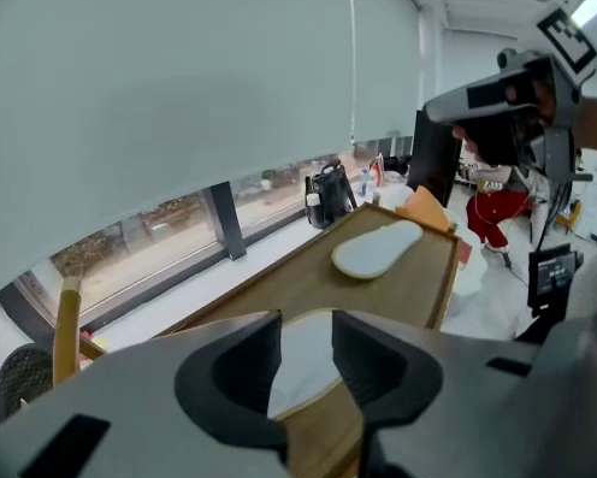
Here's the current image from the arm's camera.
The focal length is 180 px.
further back: pixel x=423, y=75 or pixel x=419, y=300: pixel x=423, y=75
camera-to-pixel x=362, y=272 distance: 32.2 centimeters
pixel x=414, y=121 / pixel x=419, y=300 distance: 252.6 centimeters
